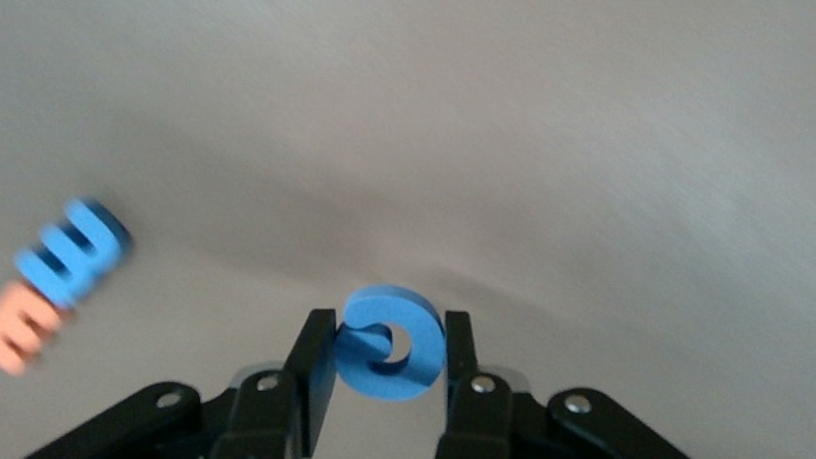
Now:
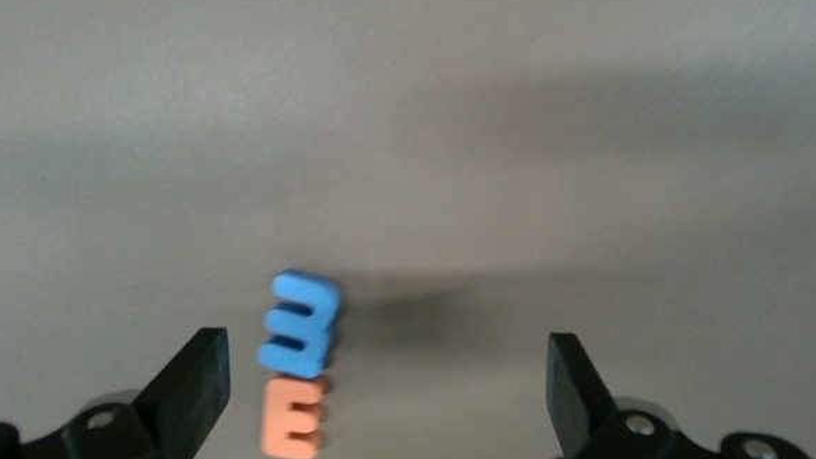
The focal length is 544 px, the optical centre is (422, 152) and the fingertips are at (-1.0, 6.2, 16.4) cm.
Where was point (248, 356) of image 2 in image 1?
[7, 250]
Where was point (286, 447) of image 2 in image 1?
out of view
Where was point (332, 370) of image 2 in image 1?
[82, 308]
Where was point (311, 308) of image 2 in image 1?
[92, 245]
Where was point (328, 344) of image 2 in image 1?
[90, 286]
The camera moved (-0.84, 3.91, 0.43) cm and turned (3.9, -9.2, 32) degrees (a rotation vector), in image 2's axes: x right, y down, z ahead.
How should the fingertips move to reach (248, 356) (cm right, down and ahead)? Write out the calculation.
Same point in image 1: (7, 250)
Lens distortion: small
Corrected for the turn = (7, 250) rotated by (-3.9, 9.2, -32) degrees = (232, 447)
Parallax in y = 447 − 356 = 91 px
Pixels from centre = 447 − 152 = 295 px
Depth = (focal length × move down − pixels from centre × move ahead) ÷ parallax = (544 × 3.91 − 295 × 0.43) ÷ 91 = (2127.04 − 126.85) ÷ 91 = 2000.19 ÷ 91 = 22.0 cm
Right of the camera = (x − centre x) × depth ÷ focal length = (248 − 422) × 22.0 ÷ 544 = -7.0 cm
Down from the camera = (y − centre y) × depth ÷ focal length = (356 − 152) × 22.0 ÷ 544 = 8.2 cm
From the fingertips = (right, down, depth) − fingertips = (-7.0, 8.2, 22.0) − (-1.0, 6.2, 16.4) = (-6.0, 2.0, 5.6) cm
Between the fingers? no
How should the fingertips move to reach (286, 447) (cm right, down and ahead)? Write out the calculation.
Same point in image 1: out of view, so can't triangulate
Depth by eye ≈ 20.9 cm
Right of the camera = (x − centre x) × depth ÷ focal length = (286 − 422) × 20.9 ÷ 544 = -5.2 cm
Down from the camera = (y − centre y) × depth ÷ focal length = (447 − 152) × 20.9 ÷ 544 = 11.3 cm
From the fingertips = (right, down, depth) − fingertips = (-5.2, 11.3, 20.9) − (-1.0, 6.2, 16.4) = (-4.2, 5.1, 4.5) cm
Between the fingers? no
